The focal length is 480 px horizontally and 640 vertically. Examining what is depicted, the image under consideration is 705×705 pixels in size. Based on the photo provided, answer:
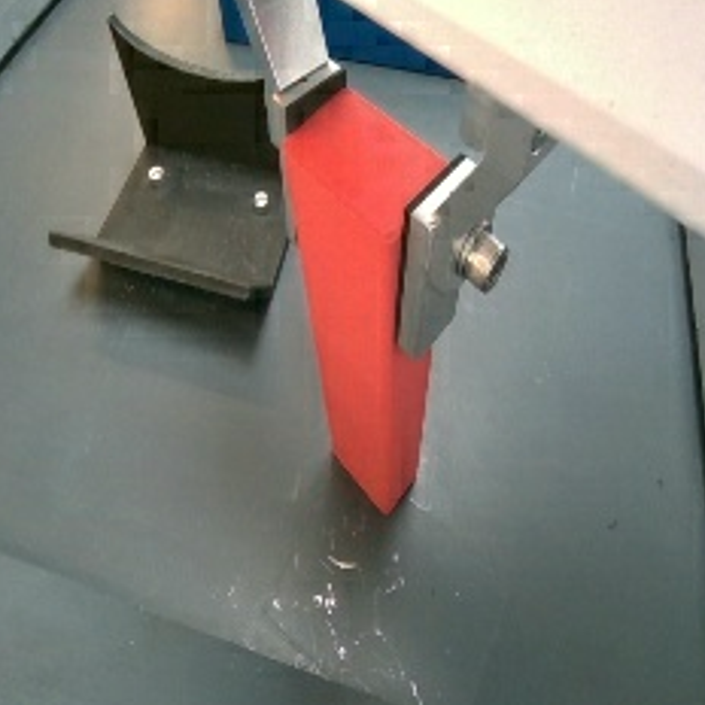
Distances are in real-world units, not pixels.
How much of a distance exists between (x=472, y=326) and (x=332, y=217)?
179mm

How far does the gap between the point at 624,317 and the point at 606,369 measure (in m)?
0.03

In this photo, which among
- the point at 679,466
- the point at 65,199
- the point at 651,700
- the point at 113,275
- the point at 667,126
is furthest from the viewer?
the point at 65,199

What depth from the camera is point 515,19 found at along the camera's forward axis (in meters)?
0.07

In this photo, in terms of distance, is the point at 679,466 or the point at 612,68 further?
the point at 679,466

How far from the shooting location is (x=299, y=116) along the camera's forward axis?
12.8cm

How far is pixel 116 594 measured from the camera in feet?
0.72

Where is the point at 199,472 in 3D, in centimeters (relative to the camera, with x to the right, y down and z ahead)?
(-8.0, 4.7, 24.6)

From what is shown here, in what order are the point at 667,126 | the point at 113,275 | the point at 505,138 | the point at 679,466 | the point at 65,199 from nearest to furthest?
the point at 667,126, the point at 505,138, the point at 679,466, the point at 113,275, the point at 65,199

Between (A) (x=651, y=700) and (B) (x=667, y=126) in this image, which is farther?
(A) (x=651, y=700)

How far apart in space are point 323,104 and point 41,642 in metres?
0.19

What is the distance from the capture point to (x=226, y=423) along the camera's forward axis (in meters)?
0.26

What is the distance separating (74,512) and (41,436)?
0.04 meters

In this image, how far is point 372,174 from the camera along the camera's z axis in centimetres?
12.2

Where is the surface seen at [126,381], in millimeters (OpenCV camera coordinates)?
(-129, 12, 266)

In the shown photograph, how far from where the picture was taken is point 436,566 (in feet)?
0.75

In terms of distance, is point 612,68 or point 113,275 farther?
point 113,275

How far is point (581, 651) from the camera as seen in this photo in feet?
0.71

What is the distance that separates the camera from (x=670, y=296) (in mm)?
299

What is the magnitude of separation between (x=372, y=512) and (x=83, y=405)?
6.52 inches

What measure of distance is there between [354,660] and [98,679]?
104 mm

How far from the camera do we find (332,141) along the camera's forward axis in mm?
127

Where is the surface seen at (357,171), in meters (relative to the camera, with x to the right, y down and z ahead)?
(0.001, -0.035, 0.123)
